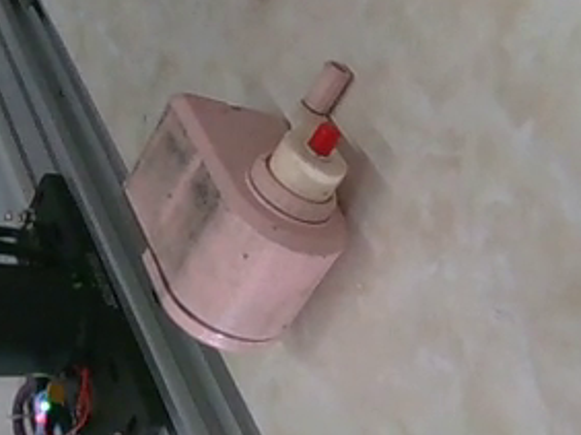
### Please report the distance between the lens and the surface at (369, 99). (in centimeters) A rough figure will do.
32

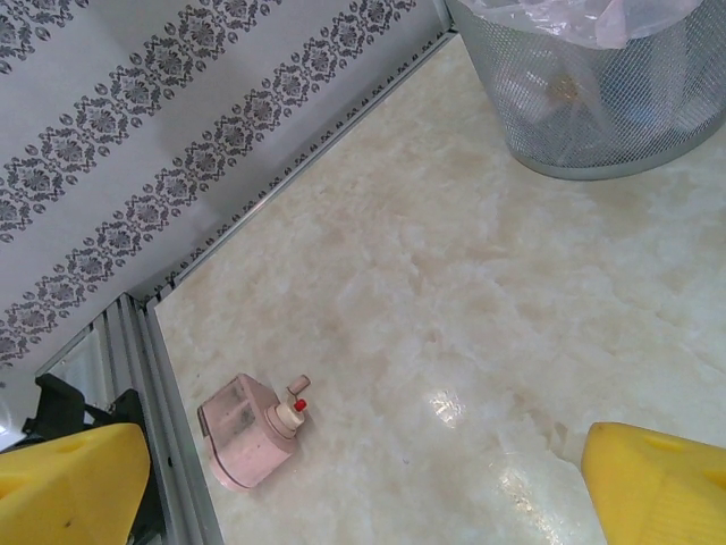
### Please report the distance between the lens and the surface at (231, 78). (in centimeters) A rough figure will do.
65

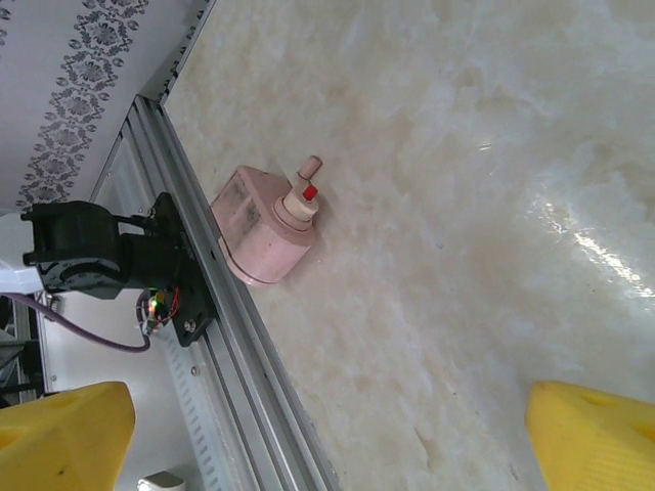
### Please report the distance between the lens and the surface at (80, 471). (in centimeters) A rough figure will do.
8

